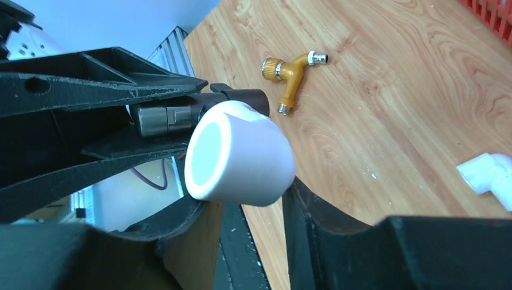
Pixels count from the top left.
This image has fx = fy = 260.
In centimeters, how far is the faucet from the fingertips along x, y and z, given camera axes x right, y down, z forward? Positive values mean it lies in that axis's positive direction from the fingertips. (4.7, -13.8, 28.1)
